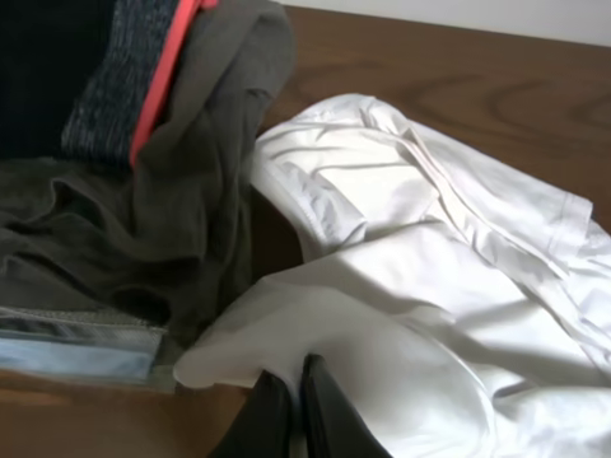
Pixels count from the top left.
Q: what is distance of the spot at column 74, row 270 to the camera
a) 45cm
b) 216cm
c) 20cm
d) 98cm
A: c
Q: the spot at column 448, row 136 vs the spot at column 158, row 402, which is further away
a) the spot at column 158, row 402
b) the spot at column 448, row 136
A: b
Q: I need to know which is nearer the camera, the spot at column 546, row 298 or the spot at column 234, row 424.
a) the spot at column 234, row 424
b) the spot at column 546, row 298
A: a
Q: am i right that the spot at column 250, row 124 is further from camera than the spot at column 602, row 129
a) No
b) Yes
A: a
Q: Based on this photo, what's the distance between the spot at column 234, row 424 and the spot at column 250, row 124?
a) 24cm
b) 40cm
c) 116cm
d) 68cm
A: a
